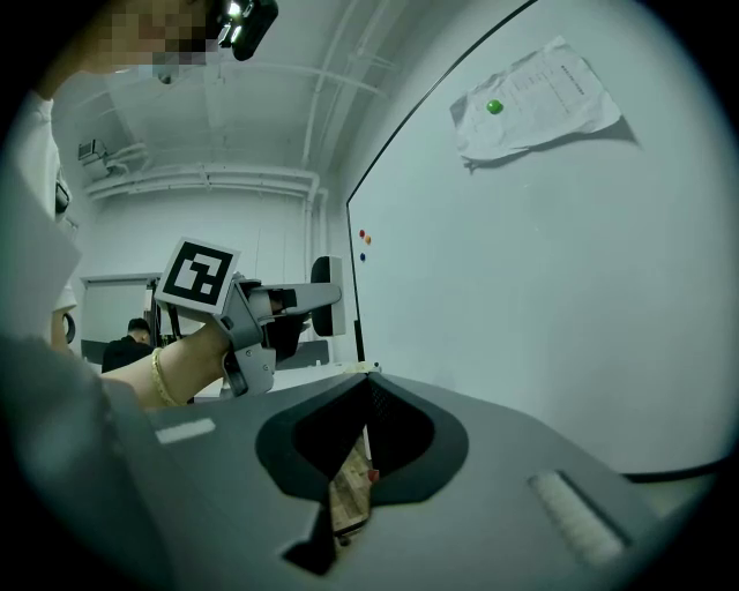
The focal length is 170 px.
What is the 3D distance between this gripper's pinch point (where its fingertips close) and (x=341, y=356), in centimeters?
179.6

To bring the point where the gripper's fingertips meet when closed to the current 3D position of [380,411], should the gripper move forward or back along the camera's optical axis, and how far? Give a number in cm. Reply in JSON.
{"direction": "back", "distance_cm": 1.9}

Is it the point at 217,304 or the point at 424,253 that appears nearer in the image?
the point at 217,304

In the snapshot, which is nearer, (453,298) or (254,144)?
(453,298)

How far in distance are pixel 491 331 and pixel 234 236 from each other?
2.280 m

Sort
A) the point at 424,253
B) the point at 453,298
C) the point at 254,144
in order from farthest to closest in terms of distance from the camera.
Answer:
the point at 254,144, the point at 424,253, the point at 453,298

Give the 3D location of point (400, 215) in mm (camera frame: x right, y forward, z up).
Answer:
(87, 470, 217)

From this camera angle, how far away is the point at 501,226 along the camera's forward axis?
240 millimetres

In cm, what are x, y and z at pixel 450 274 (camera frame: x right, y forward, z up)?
(16.6, 33.5, 3.5)

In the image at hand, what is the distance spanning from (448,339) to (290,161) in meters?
2.766

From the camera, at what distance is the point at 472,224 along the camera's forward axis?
11.28 inches

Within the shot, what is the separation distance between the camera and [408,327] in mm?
450

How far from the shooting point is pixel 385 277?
1.772 feet

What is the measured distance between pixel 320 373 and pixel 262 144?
116.29 inches

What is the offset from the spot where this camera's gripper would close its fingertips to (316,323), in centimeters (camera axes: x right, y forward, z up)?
(-6.5, 12.6, 0.8)

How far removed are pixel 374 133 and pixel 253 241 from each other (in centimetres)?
168.6

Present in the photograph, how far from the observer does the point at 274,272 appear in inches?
67.98

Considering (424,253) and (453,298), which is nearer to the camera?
(453,298)

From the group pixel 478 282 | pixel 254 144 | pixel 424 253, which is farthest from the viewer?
pixel 254 144

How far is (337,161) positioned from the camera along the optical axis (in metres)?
2.204

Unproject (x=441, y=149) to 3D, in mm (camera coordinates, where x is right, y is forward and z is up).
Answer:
(169, 324, 331)

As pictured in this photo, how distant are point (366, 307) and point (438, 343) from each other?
33.2 centimetres

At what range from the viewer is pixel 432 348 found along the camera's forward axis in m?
0.376

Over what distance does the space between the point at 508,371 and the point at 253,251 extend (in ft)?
7.074

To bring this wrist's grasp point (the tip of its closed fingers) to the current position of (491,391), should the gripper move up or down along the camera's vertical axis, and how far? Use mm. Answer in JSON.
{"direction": "down", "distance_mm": 127}

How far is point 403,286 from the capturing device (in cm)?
46.6

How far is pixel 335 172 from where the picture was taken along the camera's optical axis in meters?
2.368
